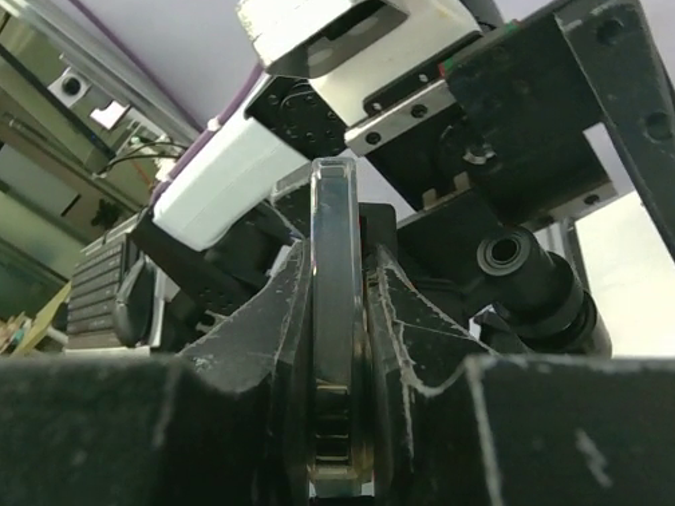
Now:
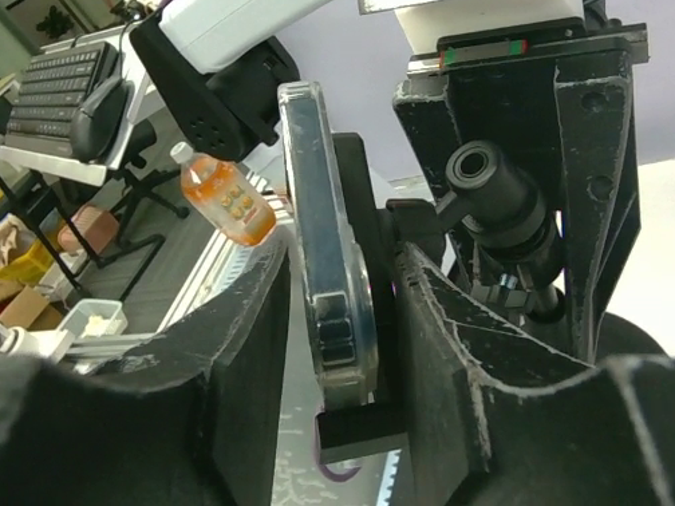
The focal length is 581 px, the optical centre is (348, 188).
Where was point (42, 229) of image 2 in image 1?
hidden
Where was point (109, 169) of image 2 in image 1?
[152, 347]
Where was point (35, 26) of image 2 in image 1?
[90, 222]
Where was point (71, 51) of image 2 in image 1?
[103, 248]
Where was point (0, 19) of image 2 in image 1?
[58, 226]
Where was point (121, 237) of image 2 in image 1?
hidden
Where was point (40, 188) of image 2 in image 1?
hidden
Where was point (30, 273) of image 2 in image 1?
hidden
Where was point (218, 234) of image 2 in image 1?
hidden
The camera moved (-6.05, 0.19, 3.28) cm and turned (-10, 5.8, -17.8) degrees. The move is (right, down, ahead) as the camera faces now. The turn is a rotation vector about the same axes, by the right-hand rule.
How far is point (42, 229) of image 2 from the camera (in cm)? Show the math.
Match in image 1: hidden, so can't triangulate
Estimated depth ≈ 272.9 cm
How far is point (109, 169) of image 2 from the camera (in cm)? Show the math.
Match in image 1: (152, 347)
Lens distortion: small
With the camera's turn undone = (152, 347) rotated by (10, -5.8, 17.8) degrees = (65, 171)
Shift in x = 65 - 109 = -44 px
Pixels from centre = 65 - 348 = -283 px
Depth = (focal length × move right - pixels from centre × move ahead) / shift = (581 × (-6.05) - (-283) × 3.28) / (-44) = (-3515.05 - (-928.24)) / (-44) = -2586.81 / (-44) = 58.8 cm
